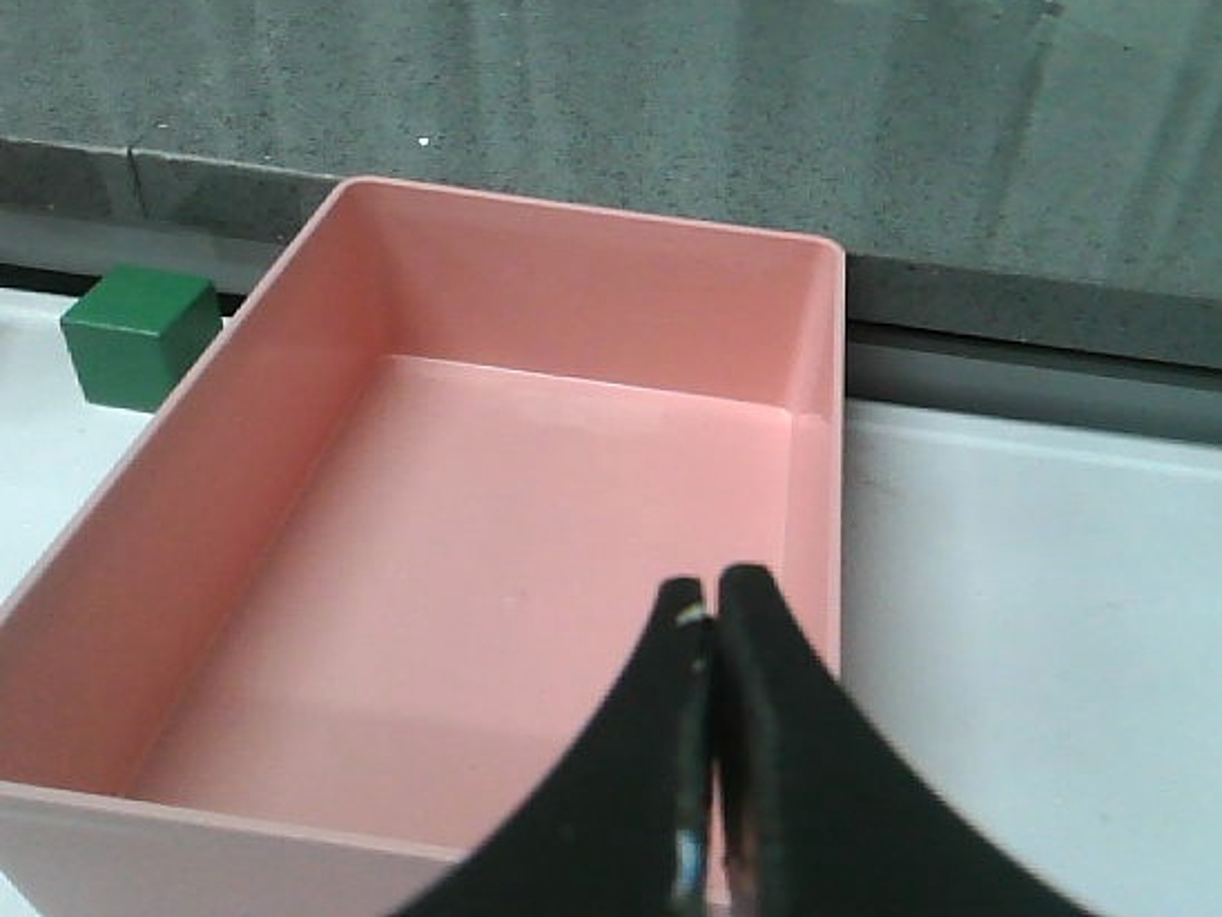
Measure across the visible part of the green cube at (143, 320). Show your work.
Real size ≈ 6.9 cm
Edges: (85, 392), (179, 276)
Apparent size = √((179 − 85)² + (392 − 276)²) = 149 px
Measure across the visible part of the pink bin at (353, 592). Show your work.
Real size ≈ 24.1 cm
Edges: (54, 547), (837, 547)
Apparent size = 837 − 54 = 783 px
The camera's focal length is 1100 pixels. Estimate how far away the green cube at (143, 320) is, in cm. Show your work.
Depth = focal length × real size ÷ apparent size = 1100 × 6.9 ÷ 149 = 50.9 cm
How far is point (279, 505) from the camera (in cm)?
46.9
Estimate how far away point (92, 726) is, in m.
0.350
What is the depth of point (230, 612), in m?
0.431
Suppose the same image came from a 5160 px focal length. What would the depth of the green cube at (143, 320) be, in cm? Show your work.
Depth = focal length × real size ÷ apparent size = 5160 × 6.9 ÷ 149 = 239.0 cm
